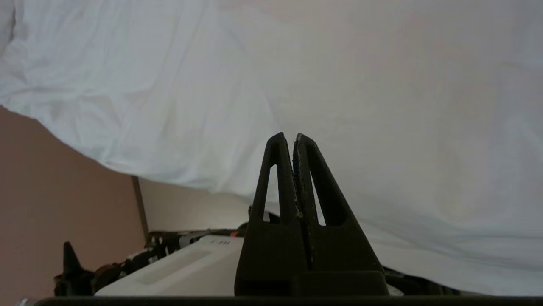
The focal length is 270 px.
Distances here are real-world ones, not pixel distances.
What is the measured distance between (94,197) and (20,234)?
39.6 centimetres

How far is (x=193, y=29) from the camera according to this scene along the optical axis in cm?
37.5

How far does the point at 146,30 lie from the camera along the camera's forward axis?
451mm

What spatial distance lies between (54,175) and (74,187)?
127 millimetres

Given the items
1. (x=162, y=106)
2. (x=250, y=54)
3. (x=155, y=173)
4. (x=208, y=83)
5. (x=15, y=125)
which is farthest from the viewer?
(x=15, y=125)

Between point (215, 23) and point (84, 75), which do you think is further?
point (84, 75)

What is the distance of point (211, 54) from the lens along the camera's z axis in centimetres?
36.4

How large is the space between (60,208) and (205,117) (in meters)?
1.759

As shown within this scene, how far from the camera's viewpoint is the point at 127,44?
0.496 m

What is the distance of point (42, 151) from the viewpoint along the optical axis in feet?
5.248

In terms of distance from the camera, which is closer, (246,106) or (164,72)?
(246,106)

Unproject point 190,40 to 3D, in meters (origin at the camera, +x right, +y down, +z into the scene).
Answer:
(-0.117, -0.162, 0.386)

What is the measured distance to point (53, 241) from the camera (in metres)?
1.616

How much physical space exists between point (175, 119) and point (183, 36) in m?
0.133

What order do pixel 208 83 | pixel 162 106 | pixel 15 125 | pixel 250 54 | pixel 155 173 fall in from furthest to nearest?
pixel 15 125
pixel 155 173
pixel 162 106
pixel 208 83
pixel 250 54

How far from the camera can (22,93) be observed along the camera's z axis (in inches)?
30.39

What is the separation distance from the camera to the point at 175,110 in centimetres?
45.1

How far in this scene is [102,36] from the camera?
0.546m

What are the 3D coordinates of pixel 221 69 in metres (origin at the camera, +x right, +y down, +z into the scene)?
(-0.067, -0.112, 0.359)

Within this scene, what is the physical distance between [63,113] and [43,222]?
4.100 ft

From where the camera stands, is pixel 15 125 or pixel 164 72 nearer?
pixel 164 72

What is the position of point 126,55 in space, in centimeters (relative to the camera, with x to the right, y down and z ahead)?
(-27.3, -18.7, 50.7)

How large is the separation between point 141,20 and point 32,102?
0.567 metres
